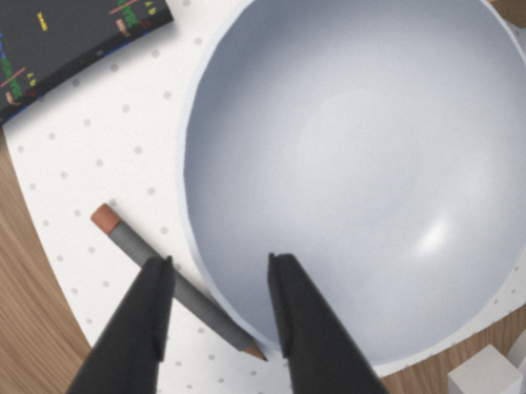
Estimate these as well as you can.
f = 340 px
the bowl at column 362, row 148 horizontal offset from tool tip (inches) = 2.9 right
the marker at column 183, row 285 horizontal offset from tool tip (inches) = 0.7 left
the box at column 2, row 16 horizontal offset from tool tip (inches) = 4.2 left
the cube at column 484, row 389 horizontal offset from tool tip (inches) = 8.1 right
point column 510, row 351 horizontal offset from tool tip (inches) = 10.8 right
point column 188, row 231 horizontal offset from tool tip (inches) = 0.4 left
